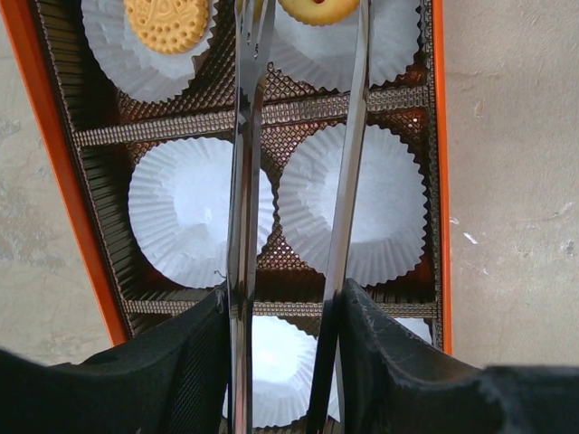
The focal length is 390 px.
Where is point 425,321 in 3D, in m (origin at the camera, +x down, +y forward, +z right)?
(0.061, 0.220, 0.079)

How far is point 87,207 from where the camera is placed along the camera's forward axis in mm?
230

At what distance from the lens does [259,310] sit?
0.219 meters

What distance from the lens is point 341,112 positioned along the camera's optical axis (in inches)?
6.98

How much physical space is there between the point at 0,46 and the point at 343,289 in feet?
0.937

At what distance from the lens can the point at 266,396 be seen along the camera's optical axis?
28.0 centimetres

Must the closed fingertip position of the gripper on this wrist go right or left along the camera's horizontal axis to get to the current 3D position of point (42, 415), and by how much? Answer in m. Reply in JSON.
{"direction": "left", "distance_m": 0.028}

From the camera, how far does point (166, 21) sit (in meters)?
0.207

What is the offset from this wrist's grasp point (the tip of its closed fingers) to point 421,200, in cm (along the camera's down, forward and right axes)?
(-3.5, 4.1, 6.3)

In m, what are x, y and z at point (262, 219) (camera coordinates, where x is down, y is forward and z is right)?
(0.001, 0.227, -0.015)

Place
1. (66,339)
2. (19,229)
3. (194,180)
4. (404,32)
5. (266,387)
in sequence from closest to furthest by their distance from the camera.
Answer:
(404,32)
(194,180)
(266,387)
(19,229)
(66,339)

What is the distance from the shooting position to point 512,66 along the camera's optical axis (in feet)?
0.614

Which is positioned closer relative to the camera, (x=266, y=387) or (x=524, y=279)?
(x=524, y=279)

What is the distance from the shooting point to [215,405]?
103 mm

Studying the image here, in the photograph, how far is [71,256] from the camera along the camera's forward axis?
310 millimetres

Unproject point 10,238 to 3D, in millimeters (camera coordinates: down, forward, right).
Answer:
(17, 322, -223)

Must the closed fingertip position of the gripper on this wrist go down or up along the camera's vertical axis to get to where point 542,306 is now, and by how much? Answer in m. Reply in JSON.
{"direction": "down", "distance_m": 0.026}

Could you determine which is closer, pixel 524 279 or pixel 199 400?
pixel 199 400

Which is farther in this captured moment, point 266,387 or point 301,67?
point 266,387

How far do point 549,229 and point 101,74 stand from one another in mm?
273

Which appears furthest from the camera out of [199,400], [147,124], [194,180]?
[194,180]

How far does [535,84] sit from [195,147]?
18.2 centimetres

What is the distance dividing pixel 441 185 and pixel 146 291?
0.189 meters

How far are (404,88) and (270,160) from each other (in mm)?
87

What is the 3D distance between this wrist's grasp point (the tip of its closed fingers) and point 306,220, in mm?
79

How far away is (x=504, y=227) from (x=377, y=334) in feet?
0.523

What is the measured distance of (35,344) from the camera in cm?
35.6
